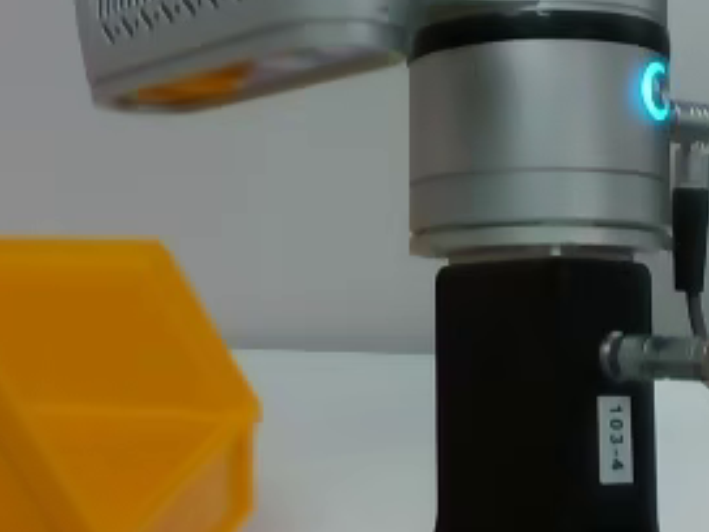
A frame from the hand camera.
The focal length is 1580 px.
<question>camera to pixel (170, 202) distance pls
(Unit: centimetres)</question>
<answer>88.7 centimetres.</answer>
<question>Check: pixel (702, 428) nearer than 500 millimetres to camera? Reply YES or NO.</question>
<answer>NO.</answer>
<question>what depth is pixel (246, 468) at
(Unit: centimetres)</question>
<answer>54.6 centimetres.</answer>
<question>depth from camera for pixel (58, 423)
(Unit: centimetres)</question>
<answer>56.2 centimetres.</answer>
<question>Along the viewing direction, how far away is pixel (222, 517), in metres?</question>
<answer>0.529 metres.</answer>
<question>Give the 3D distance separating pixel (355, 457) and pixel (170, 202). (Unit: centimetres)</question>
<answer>24.8 centimetres.</answer>
